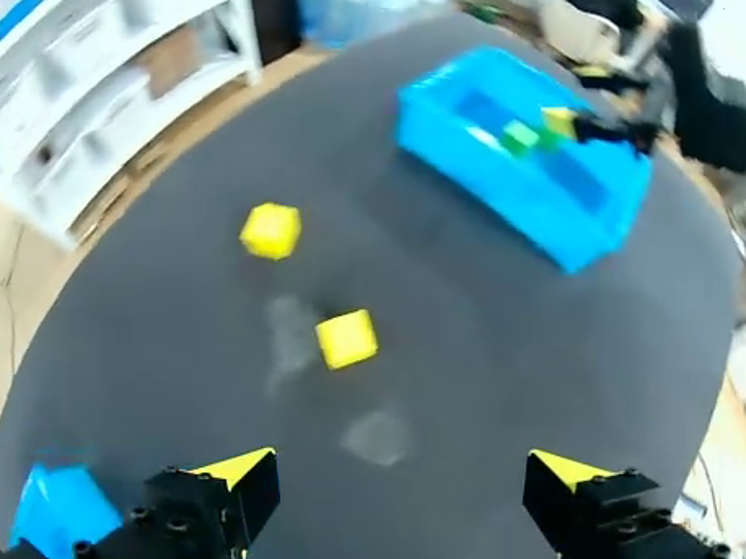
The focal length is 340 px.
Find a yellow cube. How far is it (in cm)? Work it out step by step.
Location: (346, 338)
Edges: (322, 347), (373, 331)
Size in the image = √((373 − 322)² + (347 − 331)²) = 53 px
Actual size ≈ 3.8 cm
Depth = focal length × actual size ÷ size in the image = 340 × 3.8 ÷ 53 = 24.4 cm
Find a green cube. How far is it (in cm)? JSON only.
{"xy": [520, 139], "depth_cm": 29.6}
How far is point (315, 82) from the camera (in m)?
0.331
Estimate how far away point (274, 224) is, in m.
0.250
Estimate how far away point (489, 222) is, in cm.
30.7
